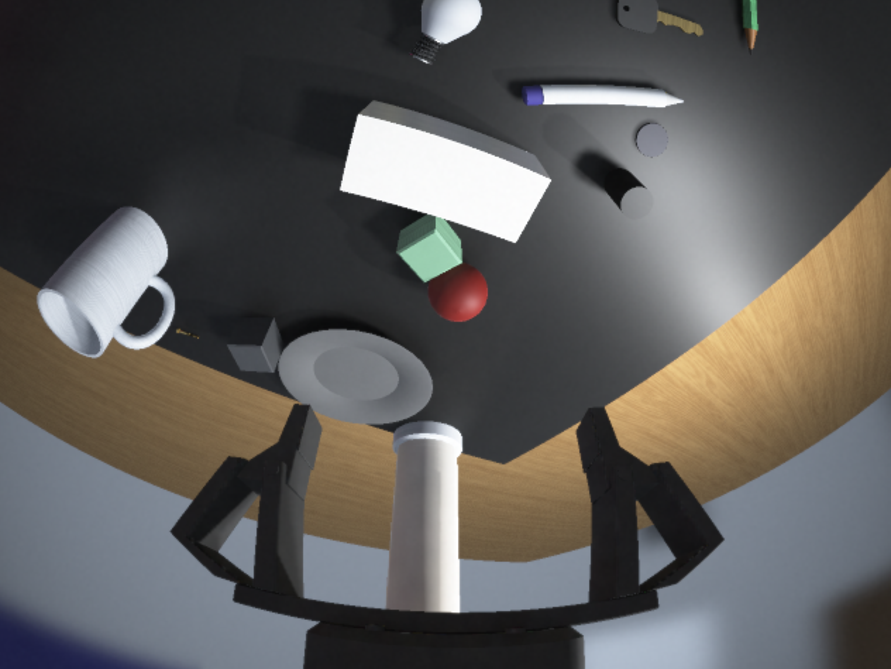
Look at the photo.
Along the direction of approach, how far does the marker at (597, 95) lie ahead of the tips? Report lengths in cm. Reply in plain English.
Ignoring sideways offset, the marker at (597, 95) is ahead of the fingertips along the gripper's axis by 14.9 cm.
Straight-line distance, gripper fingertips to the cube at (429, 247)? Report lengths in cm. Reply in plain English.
Measured at the fingertips, my distance to the cube at (429, 247) is 13.3 cm.
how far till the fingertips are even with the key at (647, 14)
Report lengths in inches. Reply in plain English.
The axial distance from the jaws to the key at (647, 14) is 6.2 in.
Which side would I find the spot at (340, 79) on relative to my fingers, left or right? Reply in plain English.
To reach the spot at (340, 79), the hand has to go left.
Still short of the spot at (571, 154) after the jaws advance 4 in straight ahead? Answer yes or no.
Yes.
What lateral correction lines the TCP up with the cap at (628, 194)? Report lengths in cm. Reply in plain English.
The horizontal offset in the image from the tool tip to the cap at (628, 194) is 10.5 cm right.
